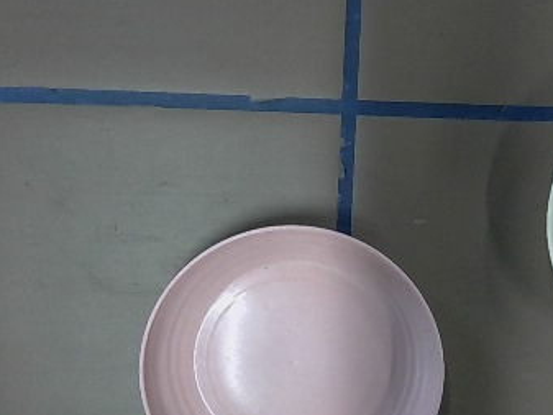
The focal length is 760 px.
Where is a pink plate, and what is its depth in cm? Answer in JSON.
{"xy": [292, 360], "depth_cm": 52.5}
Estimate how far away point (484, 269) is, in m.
0.521
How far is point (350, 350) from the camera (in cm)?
52.6
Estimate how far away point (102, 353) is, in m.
0.524
